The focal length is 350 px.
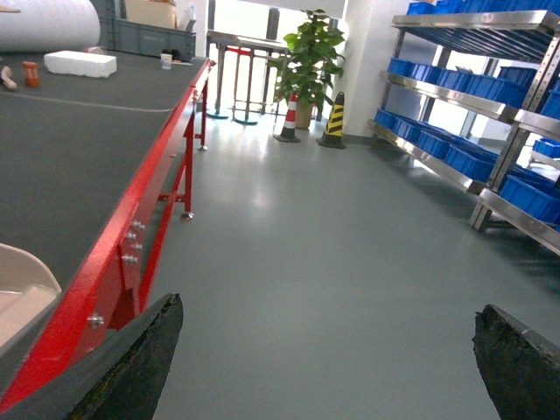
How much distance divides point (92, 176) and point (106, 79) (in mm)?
1172

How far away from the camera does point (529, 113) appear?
7.210ft

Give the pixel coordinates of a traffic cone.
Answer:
[289,117]

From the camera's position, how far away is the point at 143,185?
0.720m

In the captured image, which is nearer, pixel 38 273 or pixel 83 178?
pixel 38 273

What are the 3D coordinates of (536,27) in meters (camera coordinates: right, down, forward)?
(1.541, -1.173, 2.161)

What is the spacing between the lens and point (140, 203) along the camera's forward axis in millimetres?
667

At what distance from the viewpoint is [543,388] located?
7.2cm

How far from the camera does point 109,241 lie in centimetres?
53.5

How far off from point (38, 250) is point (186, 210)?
1733 mm

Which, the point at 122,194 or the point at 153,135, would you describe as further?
the point at 153,135

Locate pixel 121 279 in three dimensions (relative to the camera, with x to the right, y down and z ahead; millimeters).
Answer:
(-263, 99, 553)

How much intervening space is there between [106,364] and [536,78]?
2938 mm

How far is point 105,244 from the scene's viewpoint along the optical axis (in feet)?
1.735

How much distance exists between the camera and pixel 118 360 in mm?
70

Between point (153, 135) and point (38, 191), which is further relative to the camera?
point (153, 135)

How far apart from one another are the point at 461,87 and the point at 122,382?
3.278 m

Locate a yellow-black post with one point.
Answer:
(332, 123)

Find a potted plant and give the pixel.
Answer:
(310,52)

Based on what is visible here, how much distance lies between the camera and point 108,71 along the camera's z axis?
169.9cm
